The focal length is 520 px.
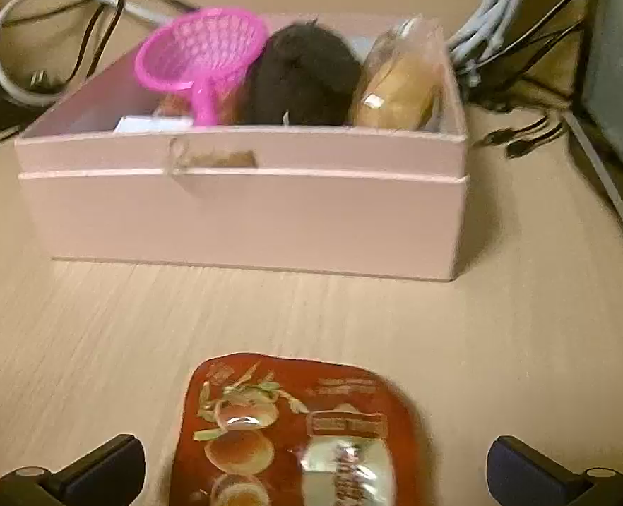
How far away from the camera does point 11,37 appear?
40.9 centimetres

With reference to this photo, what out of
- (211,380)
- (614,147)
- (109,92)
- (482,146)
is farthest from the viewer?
(482,146)

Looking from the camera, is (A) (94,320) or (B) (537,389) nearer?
(B) (537,389)

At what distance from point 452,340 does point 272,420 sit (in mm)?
80

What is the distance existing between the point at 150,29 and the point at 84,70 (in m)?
0.08

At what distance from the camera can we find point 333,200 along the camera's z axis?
201 millimetres

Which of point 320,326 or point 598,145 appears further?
point 598,145

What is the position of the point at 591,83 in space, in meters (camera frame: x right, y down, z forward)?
(0.169, -0.107, 0.276)

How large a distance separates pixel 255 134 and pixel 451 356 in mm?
109

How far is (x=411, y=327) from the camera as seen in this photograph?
0.20 meters

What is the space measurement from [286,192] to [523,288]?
109mm

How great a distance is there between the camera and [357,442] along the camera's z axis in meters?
0.14

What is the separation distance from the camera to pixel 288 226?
21.2 centimetres

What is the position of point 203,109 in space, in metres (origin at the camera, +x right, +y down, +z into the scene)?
(-0.053, -0.072, 0.253)

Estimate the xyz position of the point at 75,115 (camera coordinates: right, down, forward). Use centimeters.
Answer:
(-12.1, -7.4, 24.8)

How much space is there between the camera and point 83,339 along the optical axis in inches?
7.95

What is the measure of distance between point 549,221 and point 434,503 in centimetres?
16.8

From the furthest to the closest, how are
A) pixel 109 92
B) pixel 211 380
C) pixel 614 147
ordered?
pixel 109 92, pixel 614 147, pixel 211 380

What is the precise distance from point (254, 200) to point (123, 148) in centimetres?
5.8

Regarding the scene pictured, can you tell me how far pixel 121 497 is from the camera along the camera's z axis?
0.347ft

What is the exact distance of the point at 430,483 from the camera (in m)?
0.15

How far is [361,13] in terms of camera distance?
370 mm
